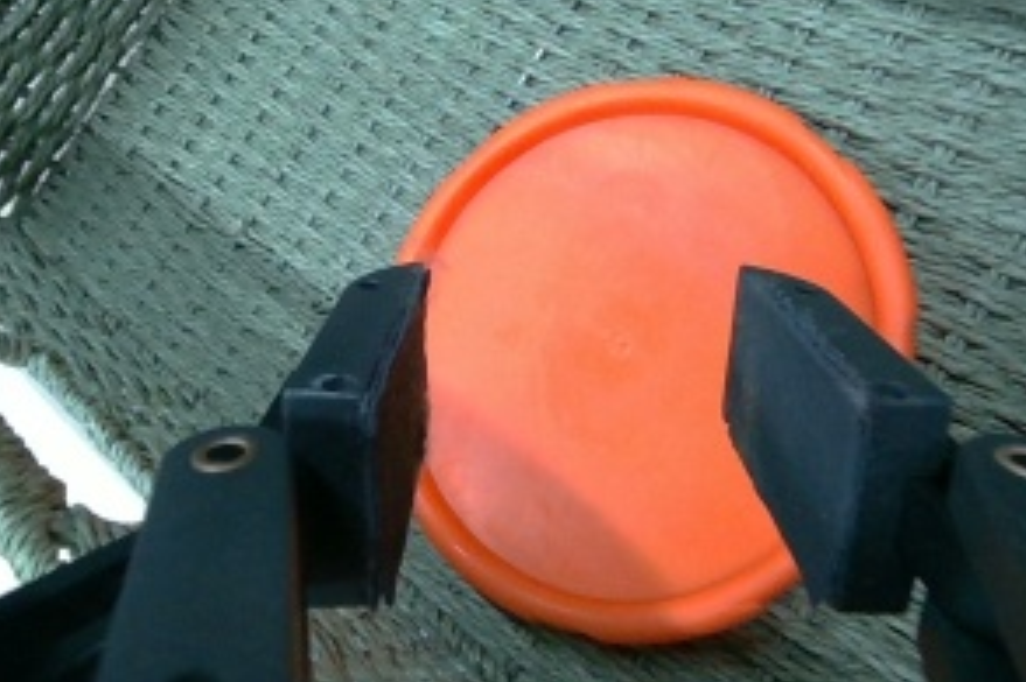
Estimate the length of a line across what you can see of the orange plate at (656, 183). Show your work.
Actual size ≈ 14.9 cm
Edges: (643, 81), (681, 639)
Size in the image = √((681 − 643)² + (639 − 81)²) = 559 px
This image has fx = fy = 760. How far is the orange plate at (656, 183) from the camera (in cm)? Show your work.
Depth = focal length × actual size / size in the image = 760 × 14.9 / 559 = 20.3 cm
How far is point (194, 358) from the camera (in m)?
0.284
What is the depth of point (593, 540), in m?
0.191
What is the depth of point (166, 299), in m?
0.298
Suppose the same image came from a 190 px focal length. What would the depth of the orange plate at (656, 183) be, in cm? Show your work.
Depth = focal length × actual size / size in the image = 190 × 14.9 / 559 = 5.1 cm
